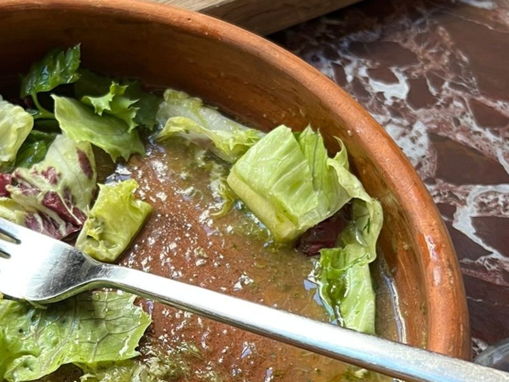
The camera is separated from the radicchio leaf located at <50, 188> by 51.5 cm.
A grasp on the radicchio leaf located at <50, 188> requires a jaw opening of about 2.9 cm.
